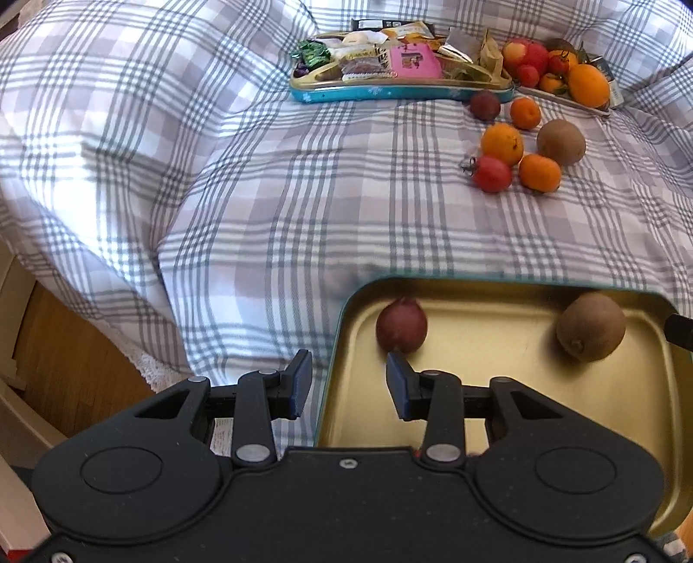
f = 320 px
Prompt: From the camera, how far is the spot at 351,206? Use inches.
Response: approximately 10.9 in

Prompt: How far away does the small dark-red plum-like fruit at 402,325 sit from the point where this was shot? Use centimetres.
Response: approximately 21.4 cm

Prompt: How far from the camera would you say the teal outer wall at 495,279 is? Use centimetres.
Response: approximately 21.9 cm

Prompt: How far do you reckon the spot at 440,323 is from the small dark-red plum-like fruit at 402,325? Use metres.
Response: approximately 0.039 m

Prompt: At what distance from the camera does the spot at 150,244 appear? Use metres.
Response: approximately 0.288 m

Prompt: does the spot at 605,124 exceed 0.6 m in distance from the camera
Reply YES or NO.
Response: NO

